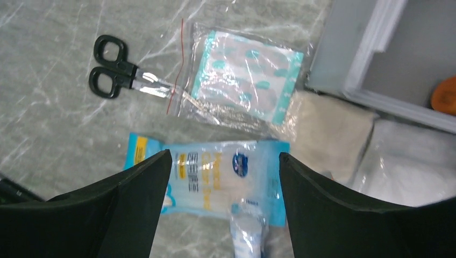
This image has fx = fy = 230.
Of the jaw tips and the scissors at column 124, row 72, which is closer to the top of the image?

The scissors at column 124, row 72.

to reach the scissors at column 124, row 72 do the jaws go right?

No.

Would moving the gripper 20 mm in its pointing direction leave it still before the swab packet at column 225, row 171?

Yes.

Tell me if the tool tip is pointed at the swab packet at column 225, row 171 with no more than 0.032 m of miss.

No.

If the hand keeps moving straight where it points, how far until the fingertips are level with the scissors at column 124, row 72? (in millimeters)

111 mm.

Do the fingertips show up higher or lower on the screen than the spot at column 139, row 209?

Higher.

